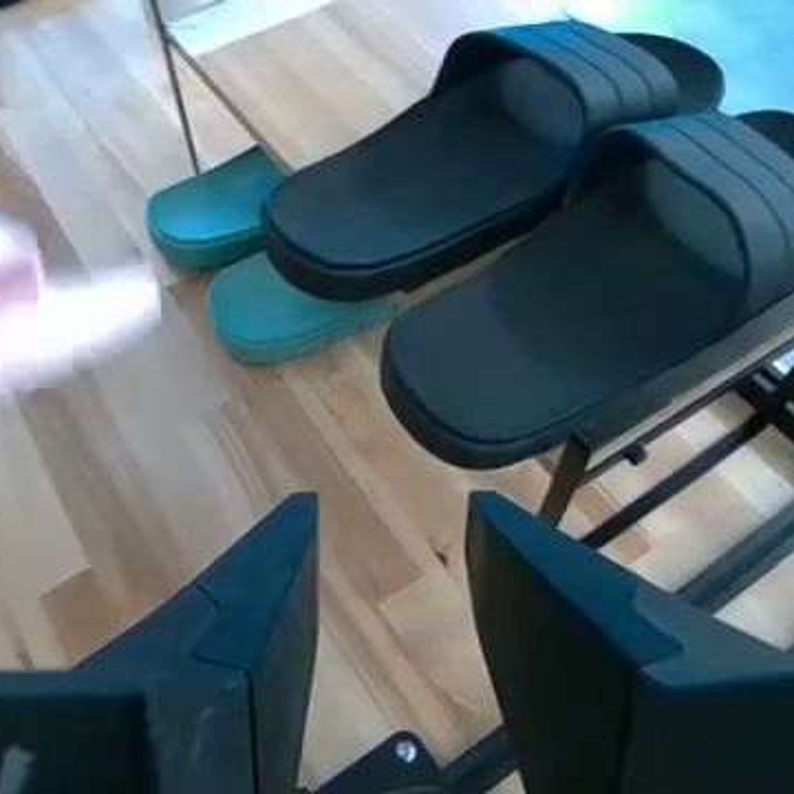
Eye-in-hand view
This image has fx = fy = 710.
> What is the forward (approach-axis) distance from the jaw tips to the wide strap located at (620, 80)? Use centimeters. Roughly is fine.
26 cm
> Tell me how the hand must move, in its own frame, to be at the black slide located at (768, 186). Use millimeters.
162 mm right, 37 mm up and 196 mm forward
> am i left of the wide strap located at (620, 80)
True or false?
true
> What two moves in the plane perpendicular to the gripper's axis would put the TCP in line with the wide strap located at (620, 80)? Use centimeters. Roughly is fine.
12 cm right and 8 cm up
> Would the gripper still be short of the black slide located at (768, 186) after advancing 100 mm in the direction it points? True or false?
true
